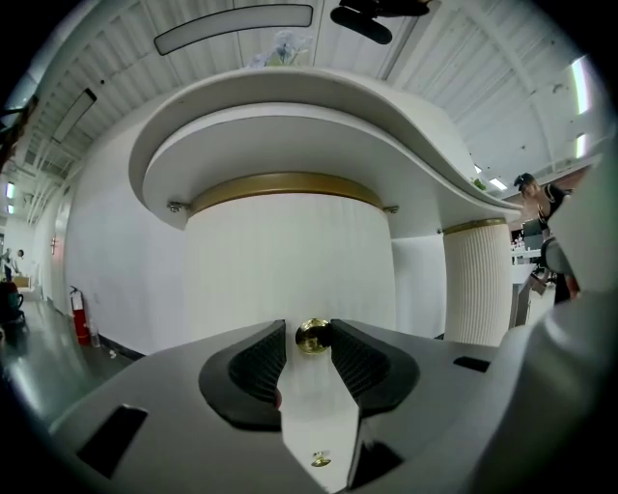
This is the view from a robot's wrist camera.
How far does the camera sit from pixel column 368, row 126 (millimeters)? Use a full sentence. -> Looking through the camera, pixel column 368, row 126 is about 99 mm away.
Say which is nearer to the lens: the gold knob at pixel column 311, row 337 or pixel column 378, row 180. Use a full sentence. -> In the depth comparison of the gold knob at pixel column 311, row 337 and pixel column 378, row 180, the closer one is the gold knob at pixel column 311, row 337.
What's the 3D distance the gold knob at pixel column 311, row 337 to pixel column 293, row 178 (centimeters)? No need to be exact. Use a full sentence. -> The vector from the gold knob at pixel column 311, row 337 to pixel column 293, row 178 has a length of 14 cm.
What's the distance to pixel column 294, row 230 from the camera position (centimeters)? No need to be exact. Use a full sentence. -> The camera sees pixel column 294, row 230 at a depth of 12 cm.
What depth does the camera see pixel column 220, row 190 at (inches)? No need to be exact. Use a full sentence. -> The range from the camera to pixel column 220, row 190 is 5 in.
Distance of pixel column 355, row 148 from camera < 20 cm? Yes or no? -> Yes.
